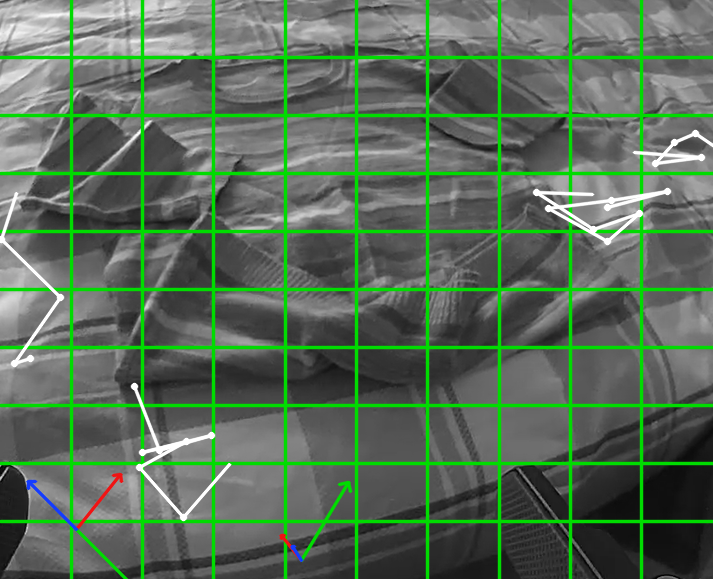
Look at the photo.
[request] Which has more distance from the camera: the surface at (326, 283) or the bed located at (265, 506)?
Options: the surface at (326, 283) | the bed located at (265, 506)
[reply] the surface at (326, 283)
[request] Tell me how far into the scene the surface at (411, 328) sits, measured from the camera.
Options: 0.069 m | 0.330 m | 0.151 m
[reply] 0.330 m
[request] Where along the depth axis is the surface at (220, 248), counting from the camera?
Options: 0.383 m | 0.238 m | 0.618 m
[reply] 0.383 m
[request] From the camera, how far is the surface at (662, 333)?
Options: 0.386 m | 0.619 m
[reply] 0.386 m
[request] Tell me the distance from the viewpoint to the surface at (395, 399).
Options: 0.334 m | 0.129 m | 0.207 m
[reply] 0.334 m
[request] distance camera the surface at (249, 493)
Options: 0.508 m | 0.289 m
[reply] 0.289 m
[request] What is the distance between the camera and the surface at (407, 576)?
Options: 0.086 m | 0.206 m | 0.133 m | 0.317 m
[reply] 0.317 m
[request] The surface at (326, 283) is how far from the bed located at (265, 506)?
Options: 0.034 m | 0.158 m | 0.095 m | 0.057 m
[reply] 0.158 m
